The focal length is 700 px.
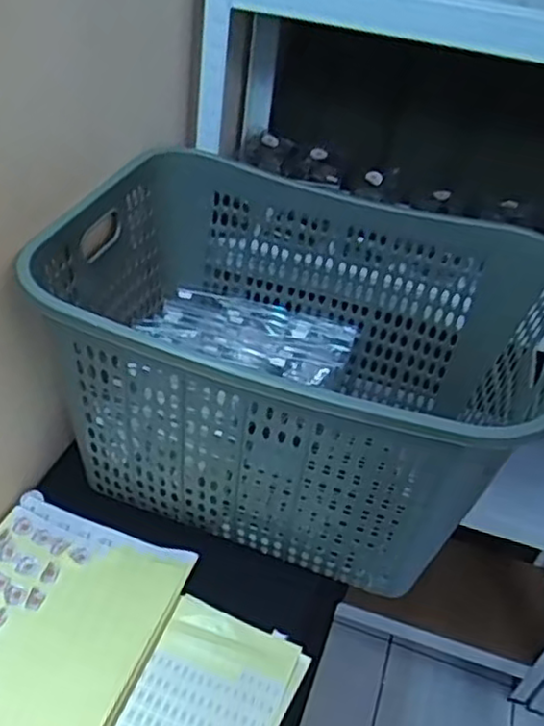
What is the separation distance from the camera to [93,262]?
0.881 metres

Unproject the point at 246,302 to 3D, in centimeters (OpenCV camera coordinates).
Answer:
(-4.0, -9.1, 107.2)

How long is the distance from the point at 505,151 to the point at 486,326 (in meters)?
0.341

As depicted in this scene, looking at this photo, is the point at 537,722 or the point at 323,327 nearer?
the point at 323,327

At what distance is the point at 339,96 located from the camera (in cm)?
112.0

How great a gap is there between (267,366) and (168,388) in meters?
0.311

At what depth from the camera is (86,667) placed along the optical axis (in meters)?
0.729

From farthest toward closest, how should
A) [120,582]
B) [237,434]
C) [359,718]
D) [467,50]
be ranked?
[359,718]
[467,50]
[120,582]
[237,434]

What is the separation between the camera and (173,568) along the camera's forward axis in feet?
2.727

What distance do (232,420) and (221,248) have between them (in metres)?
0.448

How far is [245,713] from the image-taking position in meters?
0.714

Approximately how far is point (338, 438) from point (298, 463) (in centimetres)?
6.7

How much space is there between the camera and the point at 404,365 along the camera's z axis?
42.22 inches

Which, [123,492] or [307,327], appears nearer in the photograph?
[123,492]

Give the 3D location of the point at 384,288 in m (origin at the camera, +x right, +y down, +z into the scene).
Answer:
(0.161, -0.105, 1.026)

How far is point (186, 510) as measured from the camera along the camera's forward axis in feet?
2.762

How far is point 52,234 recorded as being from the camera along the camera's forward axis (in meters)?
0.768

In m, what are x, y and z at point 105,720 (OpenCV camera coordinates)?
(-0.171, 0.367, 0.686)

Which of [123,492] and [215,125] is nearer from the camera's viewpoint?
[123,492]

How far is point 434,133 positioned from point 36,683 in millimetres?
993

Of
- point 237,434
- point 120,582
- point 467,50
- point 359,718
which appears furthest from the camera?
point 359,718

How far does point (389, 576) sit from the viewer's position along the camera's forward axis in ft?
2.663

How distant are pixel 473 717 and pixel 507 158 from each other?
1.216 metres
